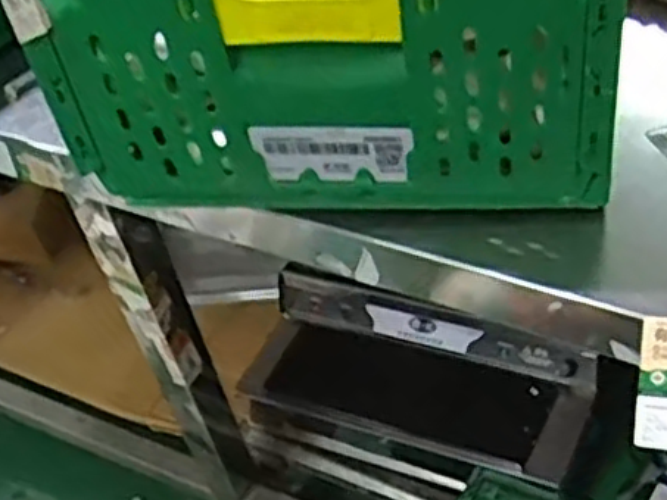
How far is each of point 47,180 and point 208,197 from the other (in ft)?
0.71

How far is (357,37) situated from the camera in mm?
611

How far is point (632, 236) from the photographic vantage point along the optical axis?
25.90 inches

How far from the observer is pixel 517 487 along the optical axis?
3.730 ft

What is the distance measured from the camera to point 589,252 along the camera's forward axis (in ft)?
2.15

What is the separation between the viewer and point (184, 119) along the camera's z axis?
0.68 m

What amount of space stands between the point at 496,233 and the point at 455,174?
0.05 m

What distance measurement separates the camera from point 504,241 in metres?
0.67

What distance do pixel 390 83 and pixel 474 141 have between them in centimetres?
7.2

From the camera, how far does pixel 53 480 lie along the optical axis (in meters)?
1.54

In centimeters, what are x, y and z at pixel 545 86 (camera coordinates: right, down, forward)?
(14.1, -10.7, 61.2)

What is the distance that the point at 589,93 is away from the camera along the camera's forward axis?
0.61 metres

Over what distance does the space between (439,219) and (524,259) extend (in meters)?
0.07

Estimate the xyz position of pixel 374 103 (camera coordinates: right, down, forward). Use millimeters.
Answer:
(30, -99, 647)

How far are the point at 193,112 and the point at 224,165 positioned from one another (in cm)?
4.5

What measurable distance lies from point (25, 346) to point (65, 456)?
0.20 meters

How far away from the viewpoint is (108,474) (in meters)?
1.54

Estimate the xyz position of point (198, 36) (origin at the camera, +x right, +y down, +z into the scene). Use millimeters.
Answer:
(-85, -136, 635)
